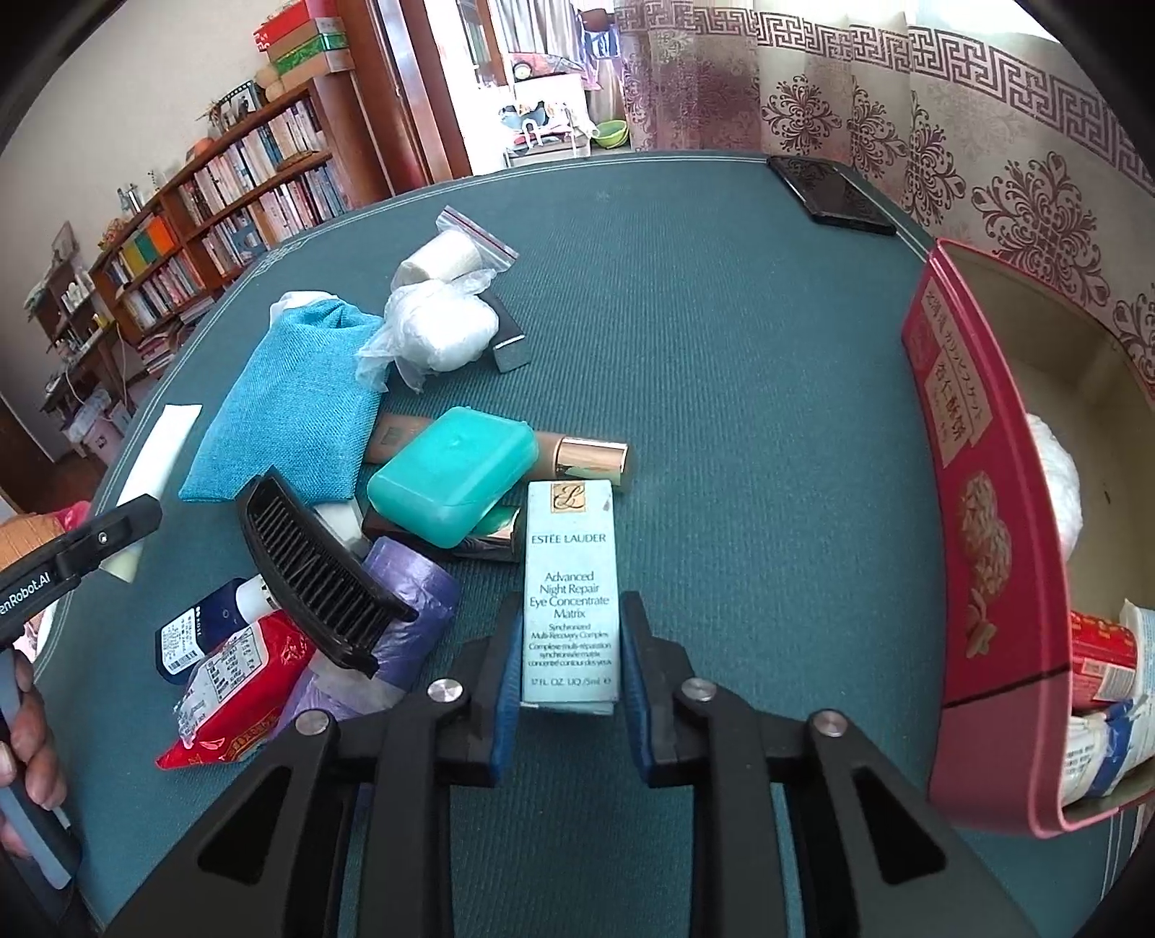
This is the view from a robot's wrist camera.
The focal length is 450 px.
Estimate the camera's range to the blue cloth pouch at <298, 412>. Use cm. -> 16.1
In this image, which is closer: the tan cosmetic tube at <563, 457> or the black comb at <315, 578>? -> black comb
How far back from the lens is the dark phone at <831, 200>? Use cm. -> 25.9
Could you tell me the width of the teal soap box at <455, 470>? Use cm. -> 4.8
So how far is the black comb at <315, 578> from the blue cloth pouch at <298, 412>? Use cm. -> 8.8
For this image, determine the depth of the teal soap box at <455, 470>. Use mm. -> 131
